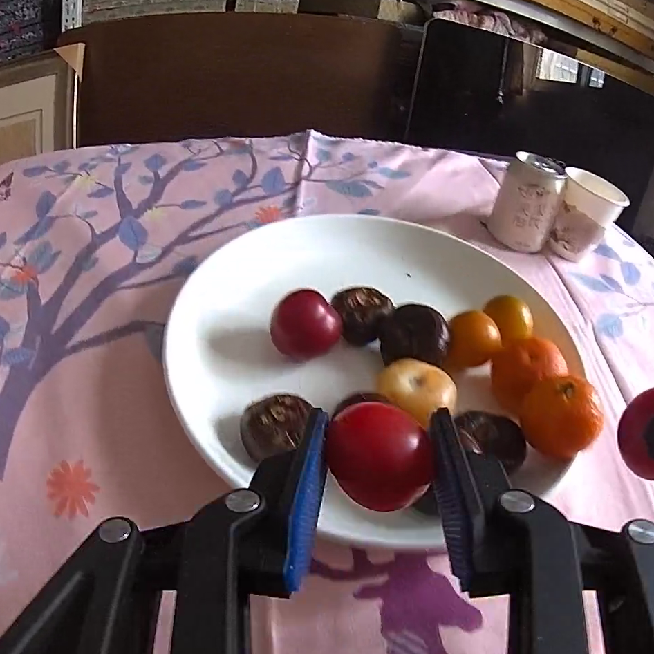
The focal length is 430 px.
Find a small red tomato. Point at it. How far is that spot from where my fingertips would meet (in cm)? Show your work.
Where the fingertips would meet: at (376, 428), depth ≈ 13.1 cm
Small red tomato: at (304, 319), depth ≈ 23.0 cm
Ahead = object depth - fingertip depth = 23.0 - 13.1 = 9.9 cm
Right of the fingertips ≈ -3.9 cm
Down from the fingertips ≈ -3.4 cm
Total distance = sqrt(ahead^2 + right^2 + down^2) = sqrt(9.9^2 + (-3.9)^2 + (-3.4)^2) = 11.2 cm
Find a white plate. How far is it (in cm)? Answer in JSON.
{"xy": [223, 363], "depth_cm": 23.2}
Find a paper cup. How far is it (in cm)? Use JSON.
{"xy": [592, 204], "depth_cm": 36.9}
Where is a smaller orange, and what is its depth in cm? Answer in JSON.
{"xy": [561, 413], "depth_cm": 18.8}
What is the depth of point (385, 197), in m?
0.439
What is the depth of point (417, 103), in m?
0.977
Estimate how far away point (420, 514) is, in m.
0.184
